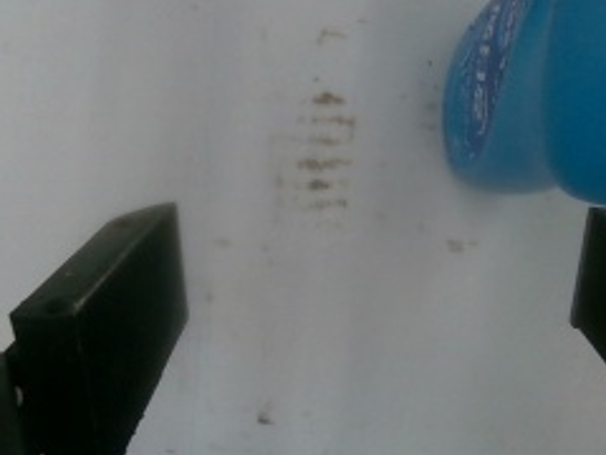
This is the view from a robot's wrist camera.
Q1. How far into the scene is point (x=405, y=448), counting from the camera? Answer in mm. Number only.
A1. 307

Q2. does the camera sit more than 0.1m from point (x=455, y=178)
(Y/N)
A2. Y.

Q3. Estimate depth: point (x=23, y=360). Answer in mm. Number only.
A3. 72

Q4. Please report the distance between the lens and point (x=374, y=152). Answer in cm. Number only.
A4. 28.9

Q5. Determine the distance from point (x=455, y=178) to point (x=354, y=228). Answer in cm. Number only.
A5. 6.0

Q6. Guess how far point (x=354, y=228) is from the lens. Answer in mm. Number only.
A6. 295

